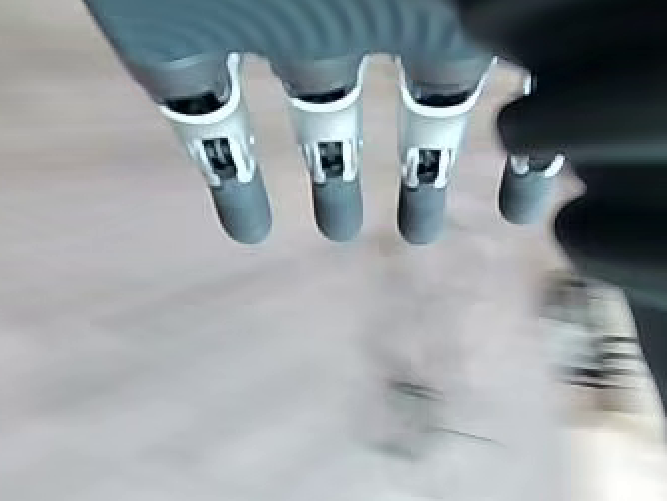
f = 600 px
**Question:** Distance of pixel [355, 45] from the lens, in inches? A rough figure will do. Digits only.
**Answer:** 3

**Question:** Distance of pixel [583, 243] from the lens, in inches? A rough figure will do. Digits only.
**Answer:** 3

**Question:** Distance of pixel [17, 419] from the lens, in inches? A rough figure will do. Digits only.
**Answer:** 10

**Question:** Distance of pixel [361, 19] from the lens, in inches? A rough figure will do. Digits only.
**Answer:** 3

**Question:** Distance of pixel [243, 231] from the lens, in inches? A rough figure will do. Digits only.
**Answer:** 7

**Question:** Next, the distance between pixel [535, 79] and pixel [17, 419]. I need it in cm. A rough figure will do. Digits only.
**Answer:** 25

